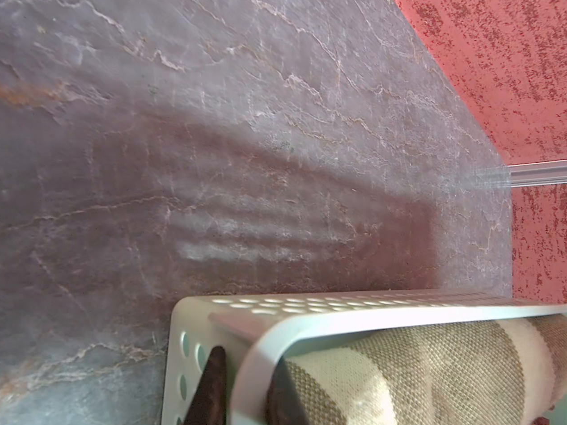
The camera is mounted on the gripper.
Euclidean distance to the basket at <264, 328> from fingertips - 18 mm
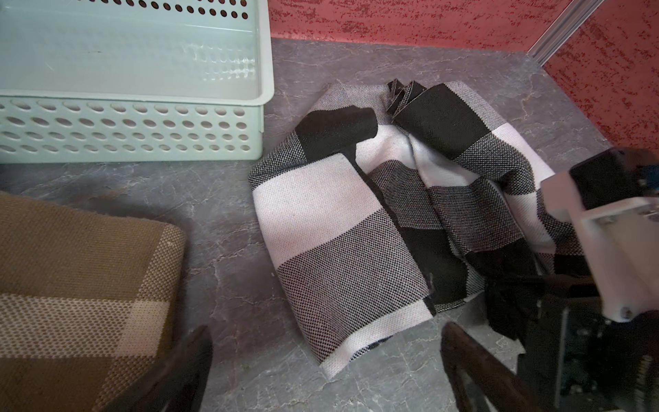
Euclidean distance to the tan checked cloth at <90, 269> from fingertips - 173 mm
